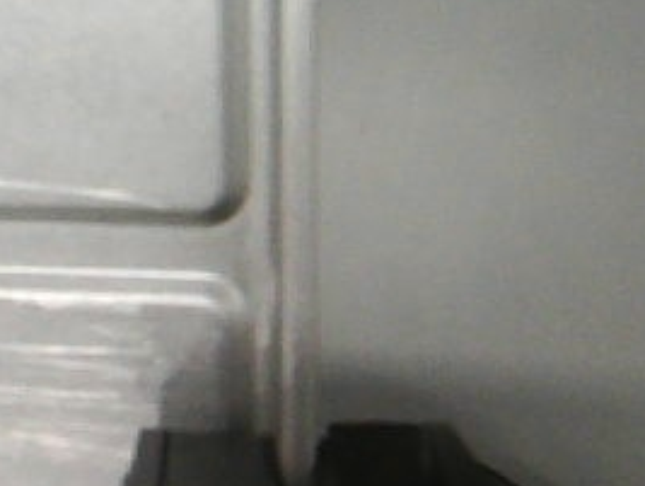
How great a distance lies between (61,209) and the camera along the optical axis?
12.1cm

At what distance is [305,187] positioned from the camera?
0.389 feet

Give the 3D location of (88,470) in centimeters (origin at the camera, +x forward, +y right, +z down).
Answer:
(12.8, -2.5, 2.4)

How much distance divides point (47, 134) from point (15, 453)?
0.035 meters

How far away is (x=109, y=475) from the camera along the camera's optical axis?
127 millimetres

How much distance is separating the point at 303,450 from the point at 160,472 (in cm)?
1.5

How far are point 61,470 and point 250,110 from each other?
4.4cm

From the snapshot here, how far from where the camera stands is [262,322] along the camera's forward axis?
12.0 cm

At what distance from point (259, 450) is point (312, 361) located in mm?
14

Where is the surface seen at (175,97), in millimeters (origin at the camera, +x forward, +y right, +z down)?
(118, -15, -14)

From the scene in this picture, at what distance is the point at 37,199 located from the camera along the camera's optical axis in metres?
0.121

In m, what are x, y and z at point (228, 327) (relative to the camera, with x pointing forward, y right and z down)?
(0.121, -0.010, 0.009)

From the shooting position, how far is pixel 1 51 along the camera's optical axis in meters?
0.118

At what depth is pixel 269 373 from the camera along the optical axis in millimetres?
120

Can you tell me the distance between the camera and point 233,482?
100 mm

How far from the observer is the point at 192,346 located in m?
0.122
